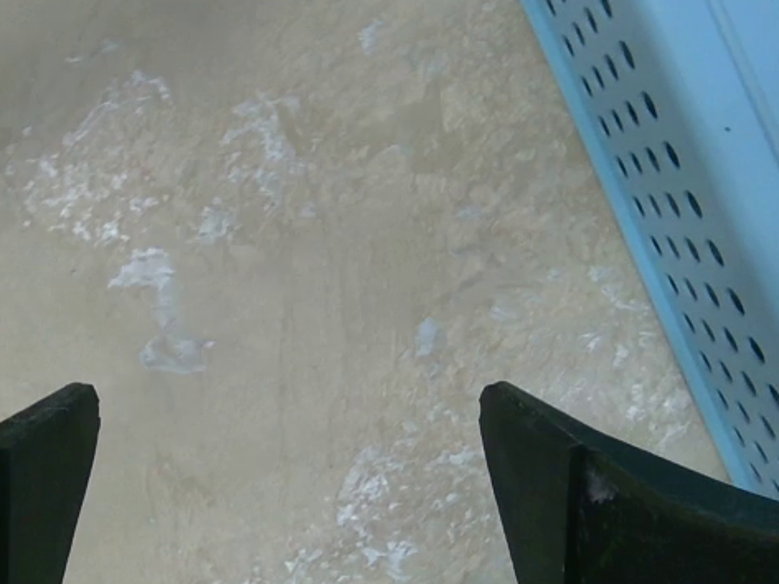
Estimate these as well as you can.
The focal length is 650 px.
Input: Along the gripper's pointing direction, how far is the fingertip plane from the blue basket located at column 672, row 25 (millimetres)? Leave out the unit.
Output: 68
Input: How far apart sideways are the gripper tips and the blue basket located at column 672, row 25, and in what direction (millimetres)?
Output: 90 right
